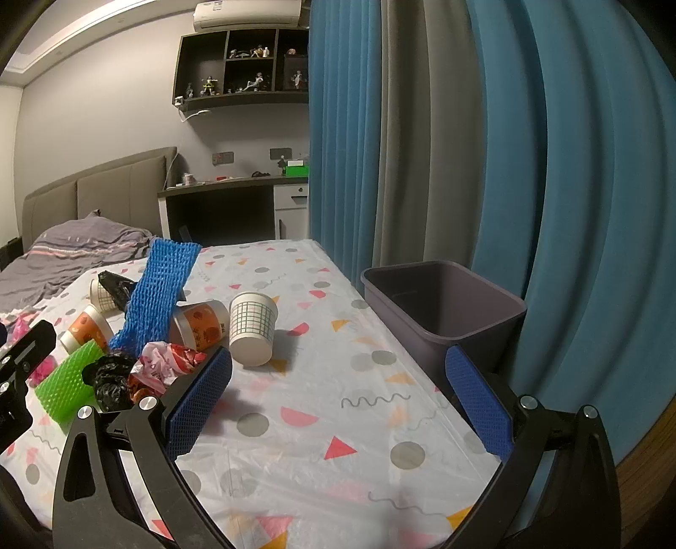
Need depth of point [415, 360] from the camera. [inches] 12.3in from the camera.
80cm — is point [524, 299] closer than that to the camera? Yes
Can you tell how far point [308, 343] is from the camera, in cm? I'd estimate 33.4cm.
